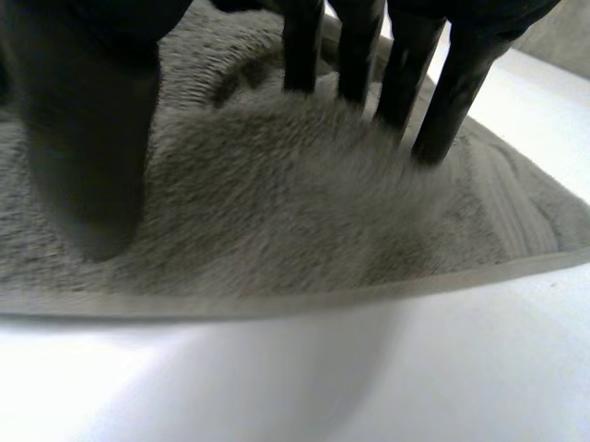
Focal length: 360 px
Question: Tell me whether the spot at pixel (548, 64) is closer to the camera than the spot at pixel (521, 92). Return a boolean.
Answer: False

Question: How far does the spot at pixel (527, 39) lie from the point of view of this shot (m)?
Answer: 0.578

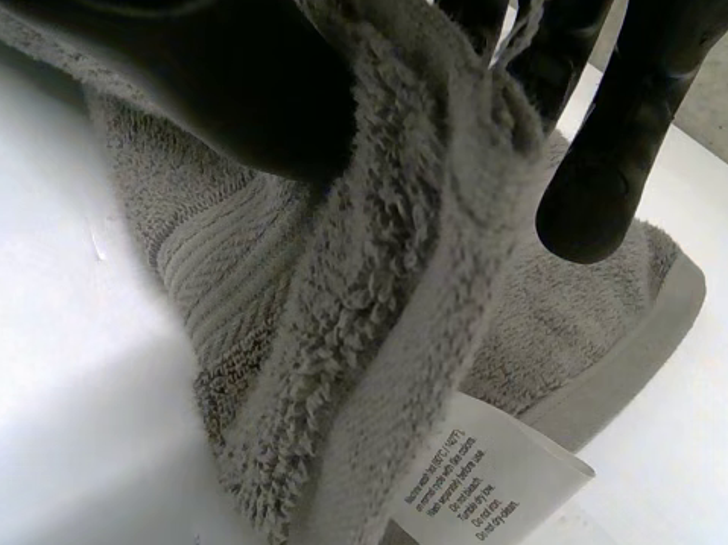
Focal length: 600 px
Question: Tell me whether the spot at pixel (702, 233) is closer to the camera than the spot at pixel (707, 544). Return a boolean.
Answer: False

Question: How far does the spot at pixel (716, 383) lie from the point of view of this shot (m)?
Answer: 0.275

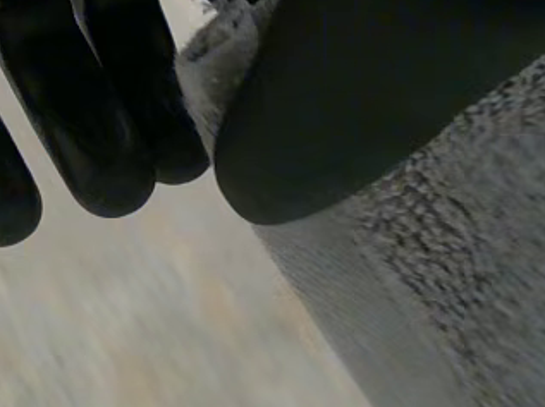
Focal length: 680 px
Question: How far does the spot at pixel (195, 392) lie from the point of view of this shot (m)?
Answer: 0.551

